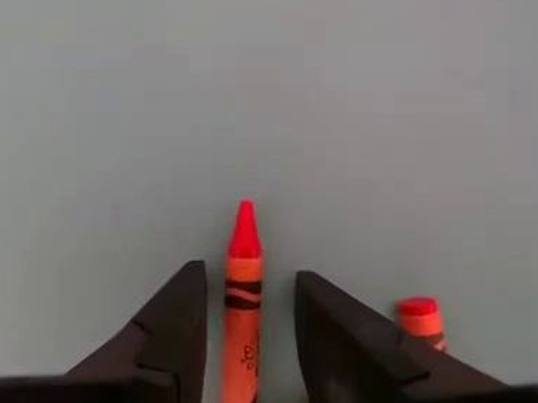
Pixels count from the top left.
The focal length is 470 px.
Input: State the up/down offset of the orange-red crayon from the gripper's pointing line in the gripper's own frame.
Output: The orange-red crayon is 1 mm down.
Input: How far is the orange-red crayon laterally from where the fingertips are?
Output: I'd say 5 mm to the left.
